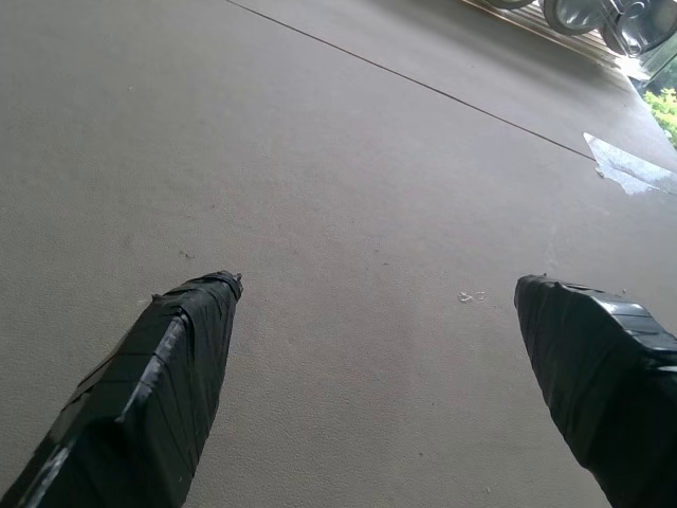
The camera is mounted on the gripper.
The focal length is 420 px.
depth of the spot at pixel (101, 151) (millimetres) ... 153
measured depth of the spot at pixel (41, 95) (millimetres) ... 159
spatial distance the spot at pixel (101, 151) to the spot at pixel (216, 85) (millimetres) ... 69
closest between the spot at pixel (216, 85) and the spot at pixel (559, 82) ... spot at pixel (216, 85)
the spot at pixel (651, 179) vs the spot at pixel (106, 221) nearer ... spot at pixel (106, 221)
